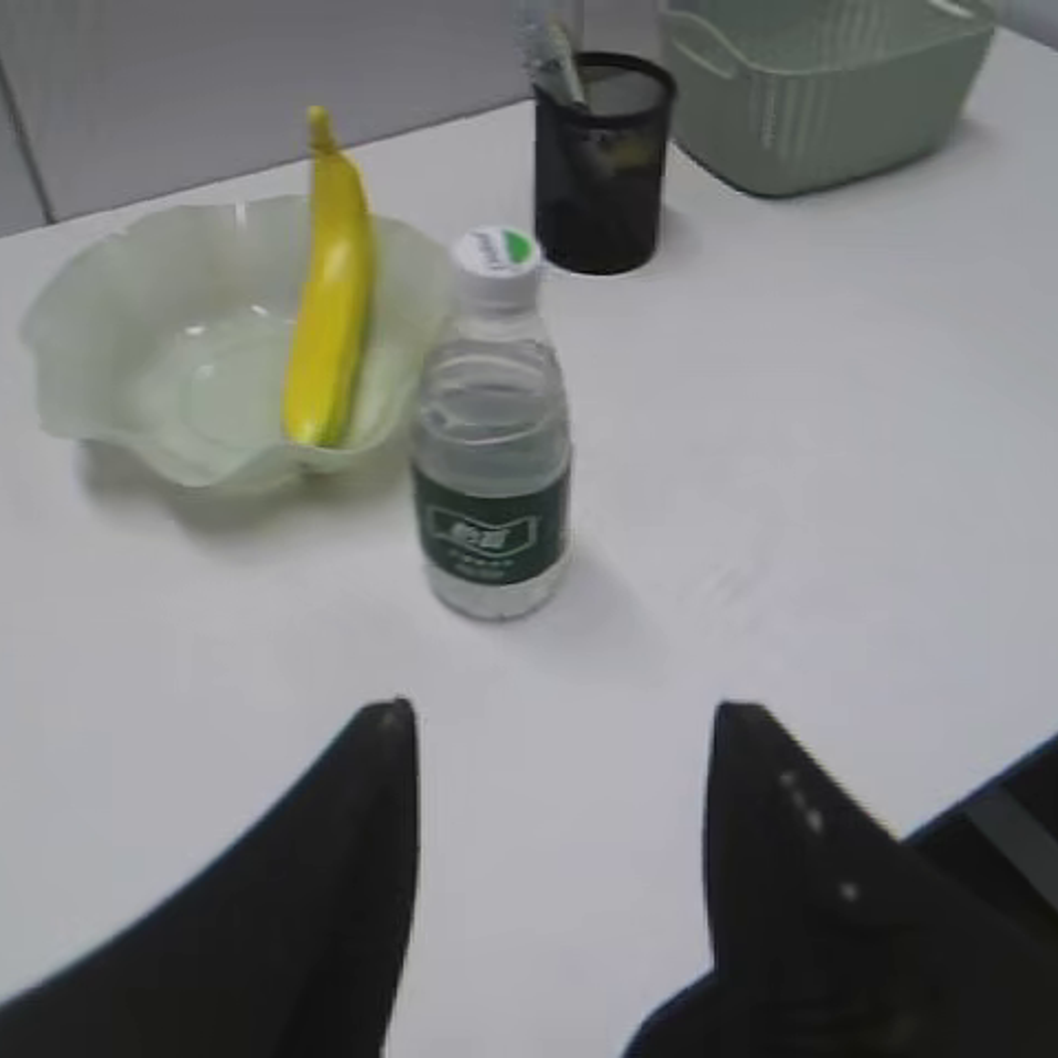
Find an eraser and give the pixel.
The camera can't see the eraser from here.
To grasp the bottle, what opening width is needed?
5.8 cm.
